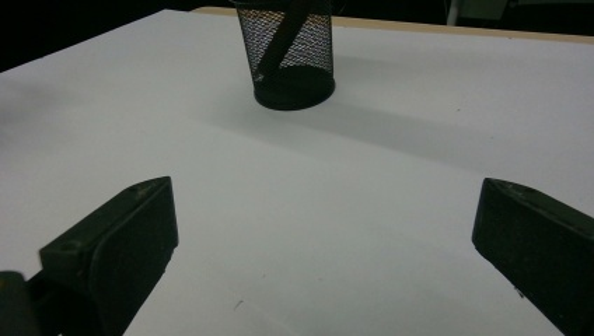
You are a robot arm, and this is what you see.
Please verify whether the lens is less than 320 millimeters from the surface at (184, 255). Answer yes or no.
Yes.
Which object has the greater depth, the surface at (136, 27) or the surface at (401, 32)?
surface at (136, 27)
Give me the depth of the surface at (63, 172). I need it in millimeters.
257
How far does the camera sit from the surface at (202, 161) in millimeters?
248
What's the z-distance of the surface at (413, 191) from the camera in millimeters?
200
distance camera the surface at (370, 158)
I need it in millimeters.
228
